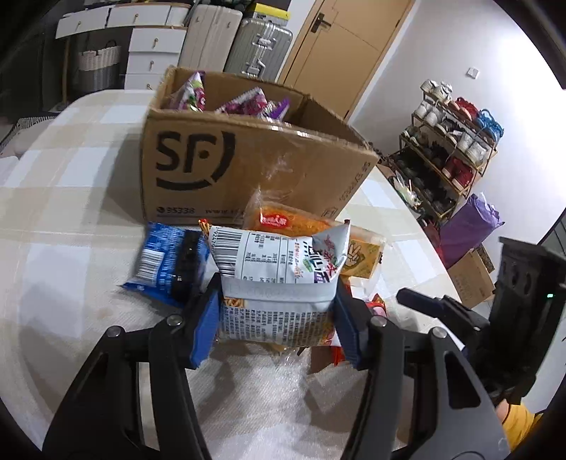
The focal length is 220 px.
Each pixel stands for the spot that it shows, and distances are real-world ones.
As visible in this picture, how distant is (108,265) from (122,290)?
3.0 cm

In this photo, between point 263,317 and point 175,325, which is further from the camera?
point 263,317

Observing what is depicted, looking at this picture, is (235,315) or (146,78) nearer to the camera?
(235,315)

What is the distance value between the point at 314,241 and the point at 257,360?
126 millimetres

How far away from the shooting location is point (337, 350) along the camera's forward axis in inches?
6.89

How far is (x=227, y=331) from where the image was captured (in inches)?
4.06

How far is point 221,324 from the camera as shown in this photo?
0.10 meters

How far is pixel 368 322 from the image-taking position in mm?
77

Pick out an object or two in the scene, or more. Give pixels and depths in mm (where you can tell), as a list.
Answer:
- blue packet [166,265]
- shoe rack [449,148]: 1455 mm
- orange bread packet [290,219]
- open cardboard box [248,156]
- white snack packet [279,258]: 105 mm
- yellow packet [364,254]

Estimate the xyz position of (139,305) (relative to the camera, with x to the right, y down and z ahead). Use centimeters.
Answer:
(-11.6, 6.8, 14.7)

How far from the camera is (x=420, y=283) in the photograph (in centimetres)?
31.7

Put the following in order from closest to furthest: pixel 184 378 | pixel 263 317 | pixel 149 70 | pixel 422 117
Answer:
pixel 184 378 < pixel 263 317 < pixel 149 70 < pixel 422 117

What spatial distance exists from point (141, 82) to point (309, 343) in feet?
6.00

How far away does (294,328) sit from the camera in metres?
0.10

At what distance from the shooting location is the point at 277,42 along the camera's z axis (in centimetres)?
113.8

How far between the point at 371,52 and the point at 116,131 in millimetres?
3073

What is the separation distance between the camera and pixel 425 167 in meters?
1.73

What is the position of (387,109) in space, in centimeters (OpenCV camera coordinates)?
(145.9, -151.6, 231.8)
